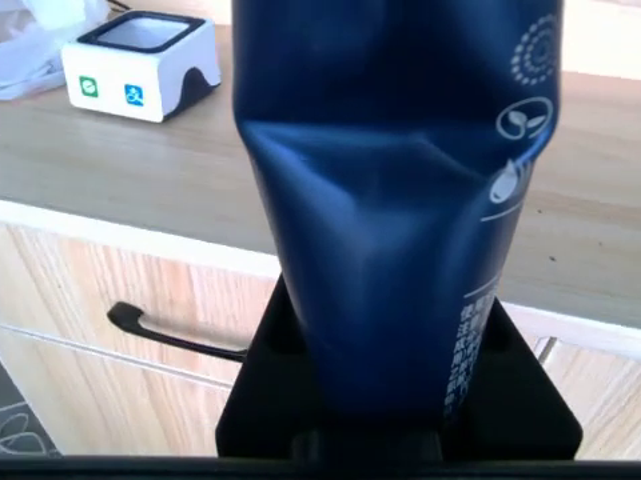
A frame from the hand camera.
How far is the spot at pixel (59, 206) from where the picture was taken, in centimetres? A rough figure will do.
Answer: The depth is 30 cm.
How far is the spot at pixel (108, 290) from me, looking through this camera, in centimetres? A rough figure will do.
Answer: Estimated at 30 cm.
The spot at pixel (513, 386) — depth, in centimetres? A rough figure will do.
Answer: About 7 cm from the camera.
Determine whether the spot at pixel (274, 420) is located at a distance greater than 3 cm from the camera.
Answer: Yes.
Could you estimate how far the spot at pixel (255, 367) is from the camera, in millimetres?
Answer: Maybe 77 mm.
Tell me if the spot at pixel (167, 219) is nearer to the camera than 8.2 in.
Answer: No.
